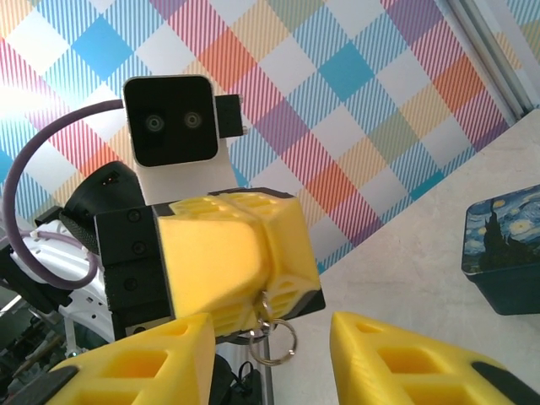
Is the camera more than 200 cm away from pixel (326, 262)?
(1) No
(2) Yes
(1) No
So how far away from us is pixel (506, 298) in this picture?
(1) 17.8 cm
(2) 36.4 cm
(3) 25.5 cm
(2) 36.4 cm
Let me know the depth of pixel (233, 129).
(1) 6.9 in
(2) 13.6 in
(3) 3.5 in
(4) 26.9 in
(1) 6.9 in
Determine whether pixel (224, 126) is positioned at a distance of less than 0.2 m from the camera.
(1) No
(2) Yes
(2) Yes
